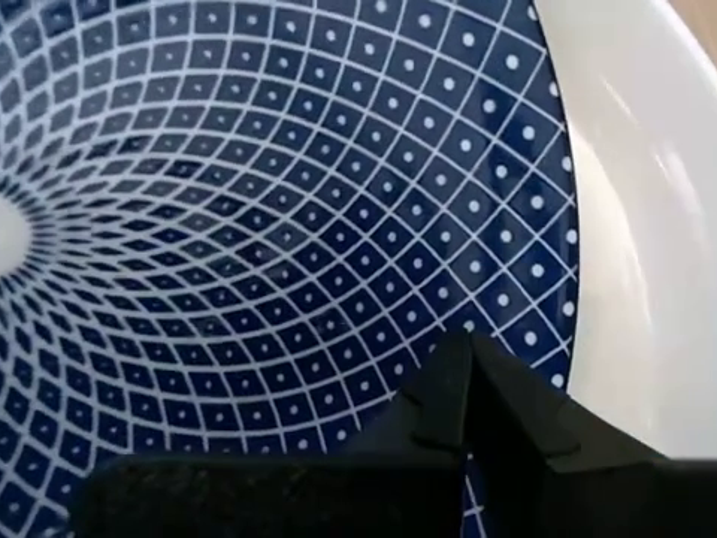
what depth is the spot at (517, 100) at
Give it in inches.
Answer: 4.1
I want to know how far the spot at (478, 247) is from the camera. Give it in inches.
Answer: 4.2
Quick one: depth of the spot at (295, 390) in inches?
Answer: 4.4
